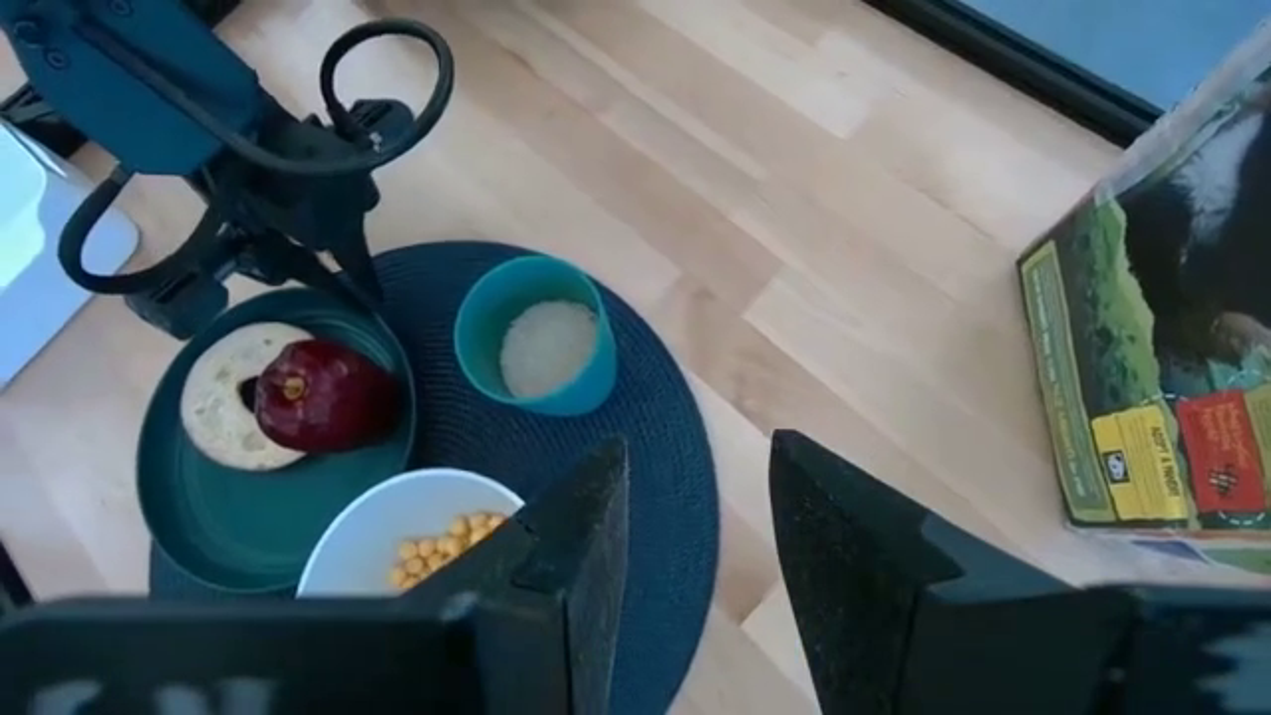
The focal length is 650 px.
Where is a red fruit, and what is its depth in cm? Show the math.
Pixel: (328, 396)
Opposite edges: (257, 396), (400, 396)
Size in the image = 400 - 257 = 143 px
True size ~ 8.3 cm
Distance from the camera = focal length * true size / size in the image = 650 * 8.3 / 143 = 37.7 cm
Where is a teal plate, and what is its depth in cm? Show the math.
Pixel: (235, 523)
Opposite edges: (160, 549), (378, 320)
Size in the image = sqrt((378 - 160)**2 + (549 - 320)**2) = 316 px
True size ~ 20.6 cm
Distance from the camera = focal length * true size / size in the image = 650 * 20.6 / 316 = 42.4 cm
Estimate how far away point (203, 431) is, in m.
0.442
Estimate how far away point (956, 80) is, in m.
0.439
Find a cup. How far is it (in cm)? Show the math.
Pixel: (537, 279)
Opposite edges: (455, 336), (612, 336)
Size in the image = 612 - 455 = 157 px
True size ~ 8.2 cm
Distance from the camera = focal length * true size / size in the image = 650 * 8.2 / 157 = 33.9 cm
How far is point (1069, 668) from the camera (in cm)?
4.2
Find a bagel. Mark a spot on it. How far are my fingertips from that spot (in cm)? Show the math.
Where the fingertips would meet: at (695, 466), depth ~ 10.9 cm
Bagel: at (219, 418), depth ~ 44.2 cm
Ahead = object depth - fingertip depth = 44.2 - 10.9 = 33.3 cm
Right of the fingertips ~ -29.6 cm
Down from the fingertips ~ 2.4 cm
Distance = sqrt(ahead**2 + right**2 + down**2) = sqrt(33.3**2 + (-29.6)**2 + 2.4**2) = 44.6 cm
